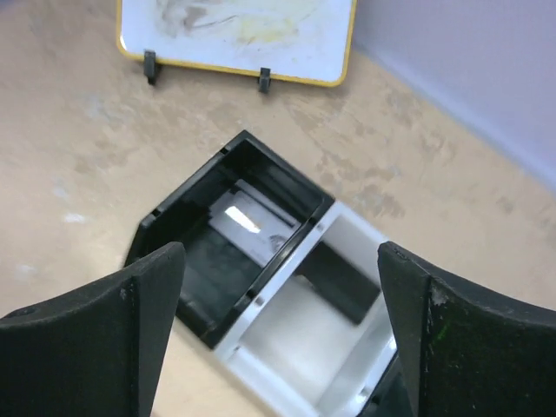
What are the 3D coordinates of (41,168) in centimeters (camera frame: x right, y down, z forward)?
(-27.9, -5.2, 38.8)

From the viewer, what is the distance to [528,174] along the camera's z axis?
477 millimetres

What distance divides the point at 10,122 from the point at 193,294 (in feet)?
1.01

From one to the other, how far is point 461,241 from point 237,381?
1.020 ft

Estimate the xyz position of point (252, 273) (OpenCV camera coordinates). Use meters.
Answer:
(-0.034, 0.065, 0.370)

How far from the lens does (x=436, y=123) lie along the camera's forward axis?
0.49 metres

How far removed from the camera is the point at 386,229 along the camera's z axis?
1.362ft

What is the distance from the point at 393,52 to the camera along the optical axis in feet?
1.71

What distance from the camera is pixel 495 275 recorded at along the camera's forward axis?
0.41 metres

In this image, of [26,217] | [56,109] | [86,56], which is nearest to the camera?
[26,217]

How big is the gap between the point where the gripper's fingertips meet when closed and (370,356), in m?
0.20

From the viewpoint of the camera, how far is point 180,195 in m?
0.31

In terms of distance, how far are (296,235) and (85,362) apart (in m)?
0.25

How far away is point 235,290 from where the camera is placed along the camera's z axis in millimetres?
361

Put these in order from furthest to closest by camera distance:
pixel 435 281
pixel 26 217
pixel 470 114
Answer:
pixel 470 114
pixel 26 217
pixel 435 281

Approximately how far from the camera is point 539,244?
0.44 metres

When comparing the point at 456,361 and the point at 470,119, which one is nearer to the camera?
the point at 456,361

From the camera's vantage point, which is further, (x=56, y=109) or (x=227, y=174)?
(x=56, y=109)

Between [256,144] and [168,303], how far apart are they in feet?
0.80

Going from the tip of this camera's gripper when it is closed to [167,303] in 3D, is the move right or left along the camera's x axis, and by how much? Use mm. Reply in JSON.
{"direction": "left", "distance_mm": 42}

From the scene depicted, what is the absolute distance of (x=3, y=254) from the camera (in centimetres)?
34.7

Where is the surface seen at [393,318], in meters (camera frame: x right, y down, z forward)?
(0.042, 0.040, 0.131)

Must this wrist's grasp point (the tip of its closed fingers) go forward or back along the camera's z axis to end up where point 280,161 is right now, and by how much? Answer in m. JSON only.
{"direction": "forward", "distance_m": 0.193}

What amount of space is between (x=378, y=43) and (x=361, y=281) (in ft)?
1.24

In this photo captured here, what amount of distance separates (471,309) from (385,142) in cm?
41.7

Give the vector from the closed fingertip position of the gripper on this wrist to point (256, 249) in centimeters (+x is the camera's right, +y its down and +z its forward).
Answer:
(-2.9, 2.4, 22.7)
